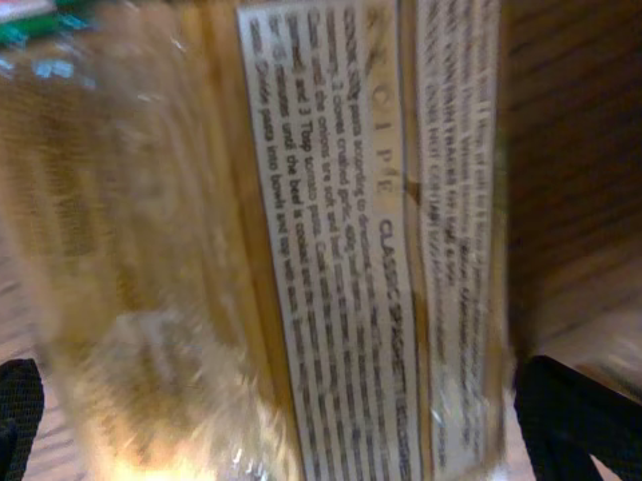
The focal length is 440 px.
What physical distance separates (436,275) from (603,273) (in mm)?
34

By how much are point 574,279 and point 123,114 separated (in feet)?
0.321

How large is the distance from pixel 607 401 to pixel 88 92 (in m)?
0.108

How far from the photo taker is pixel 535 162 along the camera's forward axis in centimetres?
8.7

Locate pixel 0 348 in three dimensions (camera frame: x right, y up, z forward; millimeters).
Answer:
(-76, -26, 96)

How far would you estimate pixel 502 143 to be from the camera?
0.085m

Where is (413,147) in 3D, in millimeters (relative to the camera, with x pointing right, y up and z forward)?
(17, 18, 84)

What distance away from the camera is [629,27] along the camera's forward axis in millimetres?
80

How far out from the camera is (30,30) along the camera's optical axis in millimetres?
75

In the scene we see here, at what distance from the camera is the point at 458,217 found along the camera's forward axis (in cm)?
8.9

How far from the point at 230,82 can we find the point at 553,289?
7.8 cm

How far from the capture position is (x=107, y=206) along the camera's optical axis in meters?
0.087

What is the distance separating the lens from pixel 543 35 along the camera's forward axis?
0.080m

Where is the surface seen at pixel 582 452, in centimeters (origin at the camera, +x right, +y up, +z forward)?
(4.8, -3.9, 8.4)

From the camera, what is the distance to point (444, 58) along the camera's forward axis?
0.079 m

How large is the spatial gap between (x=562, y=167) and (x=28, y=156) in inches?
4.17

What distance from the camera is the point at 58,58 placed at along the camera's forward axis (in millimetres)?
78
